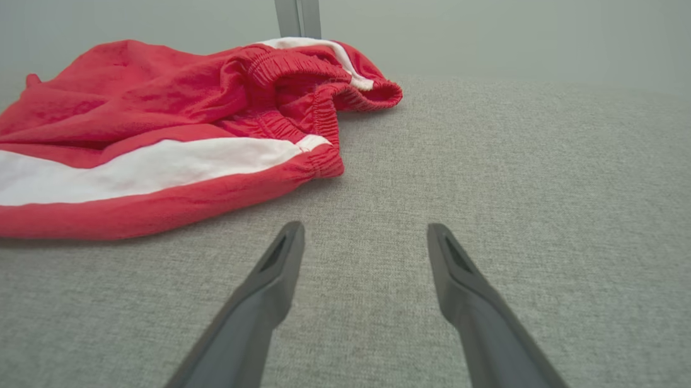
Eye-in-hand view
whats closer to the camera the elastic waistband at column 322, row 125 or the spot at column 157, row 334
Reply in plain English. Depth-wise, of the elastic waistband at column 322, row 125 and the spot at column 157, row 334, the nearer is the spot at column 157, row 334.
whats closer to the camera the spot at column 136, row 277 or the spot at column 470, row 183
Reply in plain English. Depth-wise, of the spot at column 136, row 277 and the spot at column 470, row 183, the nearer is the spot at column 136, row 277.
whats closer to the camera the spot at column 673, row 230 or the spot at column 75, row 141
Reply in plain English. Depth-wise, of the spot at column 673, row 230 and the spot at column 75, row 141, the nearer is the spot at column 673, row 230.
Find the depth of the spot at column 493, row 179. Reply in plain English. The spot at column 493, row 179 appears at a camera distance of 18.4 centimeters.
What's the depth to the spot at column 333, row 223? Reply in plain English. Relative to the camera, the spot at column 333, row 223 sits at a depth of 16.0 centimeters.
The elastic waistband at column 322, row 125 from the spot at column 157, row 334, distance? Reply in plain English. The real-world distance between the elastic waistband at column 322, row 125 and the spot at column 157, row 334 is approximately 14.1 centimeters.
